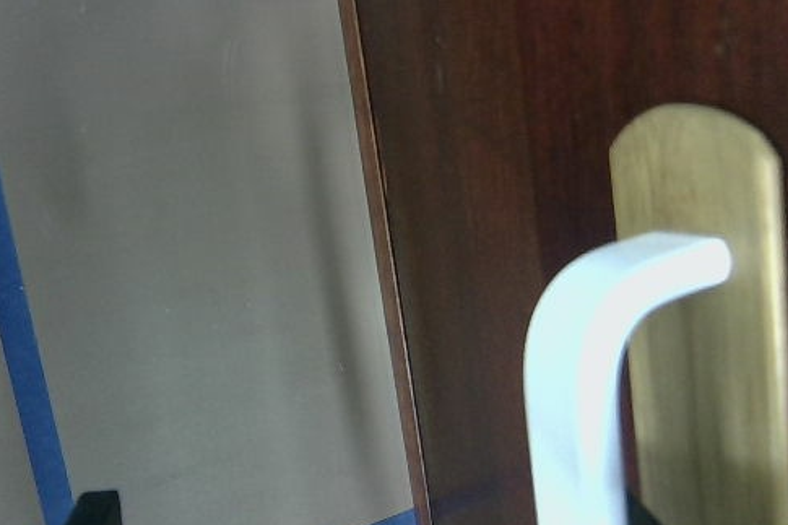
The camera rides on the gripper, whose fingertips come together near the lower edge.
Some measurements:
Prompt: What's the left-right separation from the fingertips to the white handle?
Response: 0.039 m to the right.

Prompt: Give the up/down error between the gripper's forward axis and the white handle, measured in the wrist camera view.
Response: 0.049 m up.

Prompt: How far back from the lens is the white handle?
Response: About 0.126 m.

